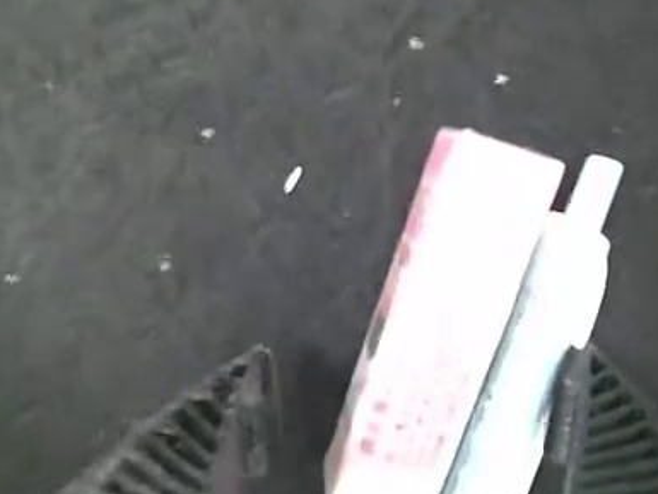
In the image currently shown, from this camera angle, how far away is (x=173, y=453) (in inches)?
4.15

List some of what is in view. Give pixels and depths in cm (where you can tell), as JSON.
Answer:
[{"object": "pale blue pen", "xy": [523, 373], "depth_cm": 11.7}, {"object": "pink eraser", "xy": [446, 320]}]

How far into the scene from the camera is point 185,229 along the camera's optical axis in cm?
12.8

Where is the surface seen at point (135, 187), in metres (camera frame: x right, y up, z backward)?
(-0.031, 0.010, -0.128)

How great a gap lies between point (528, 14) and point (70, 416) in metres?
0.101

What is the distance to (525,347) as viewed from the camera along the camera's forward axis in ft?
0.384

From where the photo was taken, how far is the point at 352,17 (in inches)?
4.80

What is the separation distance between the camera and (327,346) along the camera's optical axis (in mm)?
130

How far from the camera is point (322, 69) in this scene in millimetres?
123

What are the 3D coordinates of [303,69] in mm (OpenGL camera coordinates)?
(-4, 28, -124)

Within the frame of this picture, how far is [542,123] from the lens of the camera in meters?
0.123

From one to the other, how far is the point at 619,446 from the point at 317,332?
0.170 feet

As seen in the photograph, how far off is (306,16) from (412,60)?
0.018m

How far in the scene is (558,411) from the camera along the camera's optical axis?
11.0 cm
